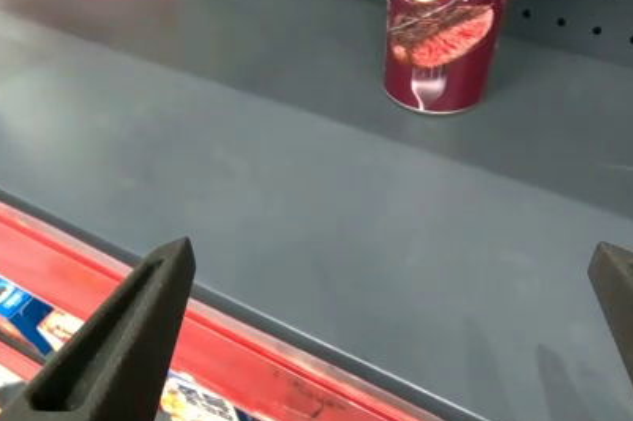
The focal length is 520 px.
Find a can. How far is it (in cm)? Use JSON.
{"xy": [444, 21], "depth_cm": 26.3}
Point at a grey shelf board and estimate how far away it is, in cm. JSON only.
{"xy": [177, 112], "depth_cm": 30.6}
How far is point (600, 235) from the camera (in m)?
0.256
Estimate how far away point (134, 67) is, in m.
0.336
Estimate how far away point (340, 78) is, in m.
0.332
